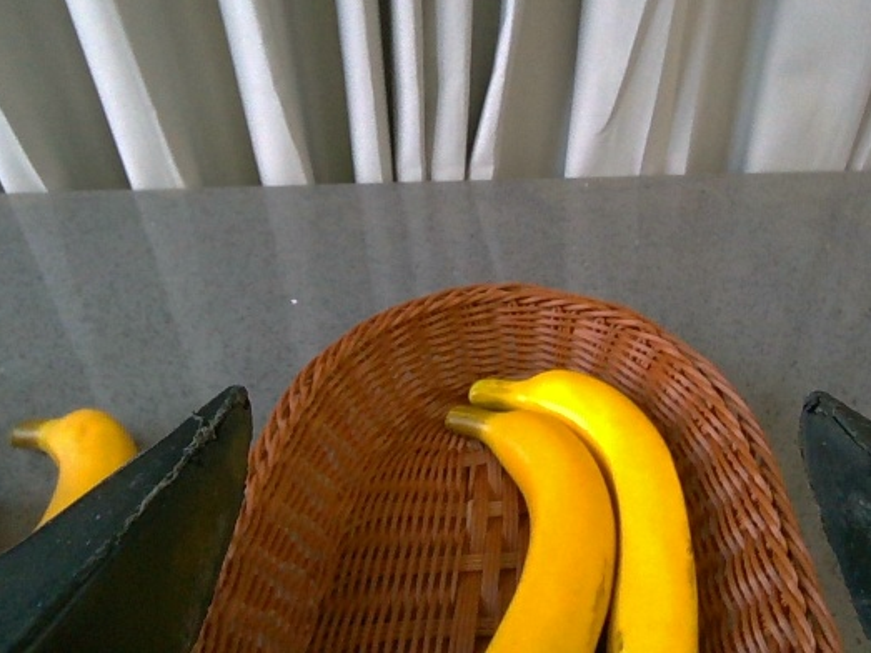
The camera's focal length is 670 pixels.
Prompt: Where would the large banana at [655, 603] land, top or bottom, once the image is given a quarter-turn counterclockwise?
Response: top

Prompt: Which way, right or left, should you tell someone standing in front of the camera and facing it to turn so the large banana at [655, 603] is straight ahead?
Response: left

